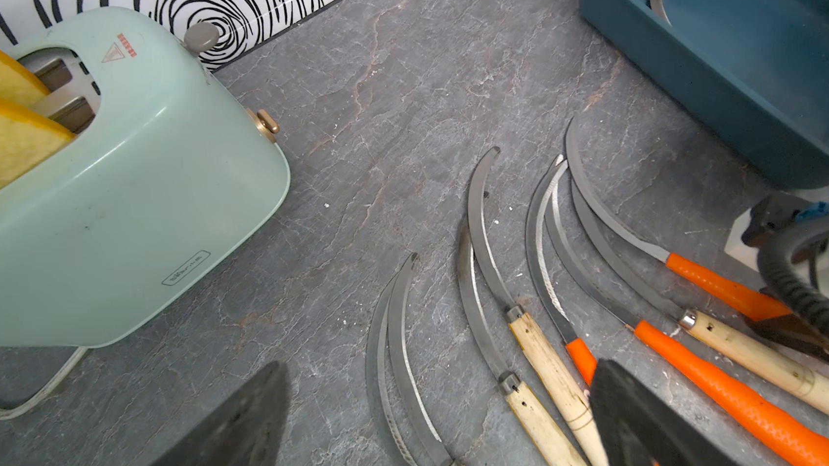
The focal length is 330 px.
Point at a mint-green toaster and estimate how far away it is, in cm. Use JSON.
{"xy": [101, 234], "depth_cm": 21.0}
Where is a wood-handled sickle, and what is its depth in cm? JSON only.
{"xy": [557, 380], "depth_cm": 26.0}
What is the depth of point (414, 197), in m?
0.344
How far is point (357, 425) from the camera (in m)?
0.272
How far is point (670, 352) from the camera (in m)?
0.275
